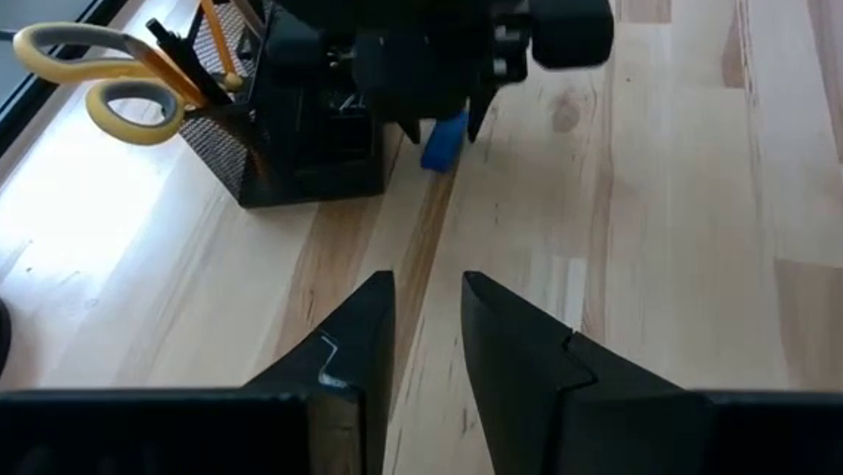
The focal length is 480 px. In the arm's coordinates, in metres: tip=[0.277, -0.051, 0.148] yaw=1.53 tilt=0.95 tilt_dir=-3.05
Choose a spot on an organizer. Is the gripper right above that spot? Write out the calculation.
Organizer: pixel (324, 147)
Spot straight below the gripper: (473, 424)
Gap right in the picture ≈ -0.087 m
Gap up in the picture ≈ 0.183 m
Picture right, in the arm's axes = (cos(yaw), sin(yaw)) = (cos(1.53), sin(1.53)) = (0.041, 0.999)
Picture up, in the arm's axes = (-sin(yaw), cos(yaw)) = (-0.999, 0.041)
Move = gap right × picture right + gap up × picture up = -0.087 × (0.041, 0.999) + 0.183 × (-0.999, 0.041) = (-0.186, -0.079) m
Goal = tip + move = (0.277, -0.051) + (-0.186, -0.079) = (0.091, -0.130) m
Length of the move = √((-0.186)² + (-0.079)²) = 0.202 m
Lined up (within 0.02 m)? 0.202 ≥ 0.02, so no
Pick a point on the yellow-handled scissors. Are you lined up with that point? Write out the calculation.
Yellow-handled scissors: pixel (141, 77)
Spot straight below the gripper: (473, 424)
Gap right in the picture ≈ -0.141 m
Gap up in the picture ≈ 0.140 m
Picture right, in the arm's axes = (cos(yaw), sin(yaw)) = (cos(1.53), sin(1.53)) = (0.041, 0.999)
Picture up, in the arm's axes = (-sin(yaw), cos(yaw)) = (-0.999, 0.041)
Move = gap right × picture right + gap up × picture up = -0.141 × (0.041, 0.999) + 0.140 × (-0.999, 0.041) = (-0.146, -0.135) m
Goal = tip + move = (0.277, -0.051) + (-0.146, -0.135) = (0.131, -0.186) m
Length of the move = √((-0.146)² + (-0.135)²) = 0.199 m
Lined up (within 0.02 m)? 0.199 ≥ 0.02, so no
